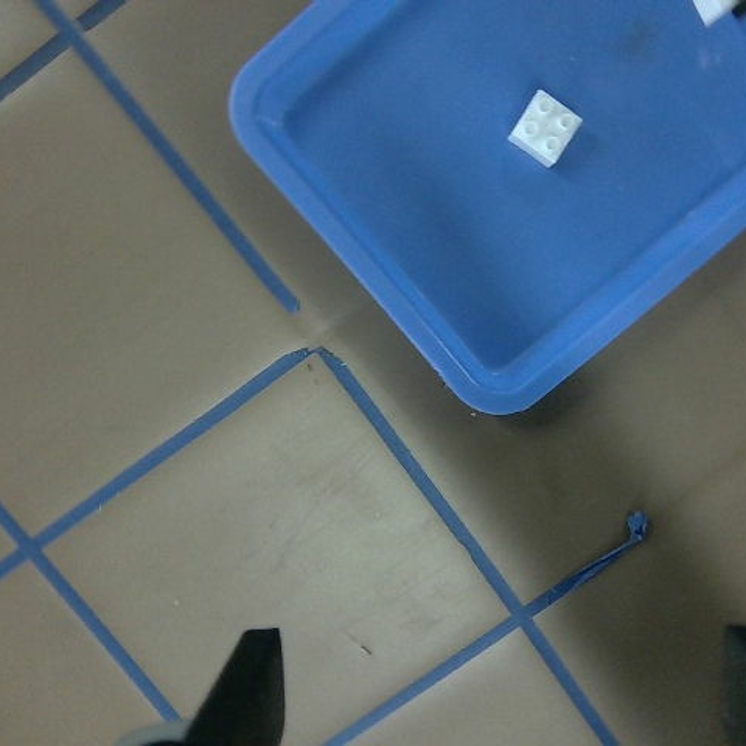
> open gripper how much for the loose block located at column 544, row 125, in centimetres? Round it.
3
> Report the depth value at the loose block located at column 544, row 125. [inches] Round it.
18
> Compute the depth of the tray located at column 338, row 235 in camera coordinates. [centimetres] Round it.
43
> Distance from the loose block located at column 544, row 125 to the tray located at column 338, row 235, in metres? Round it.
0.15
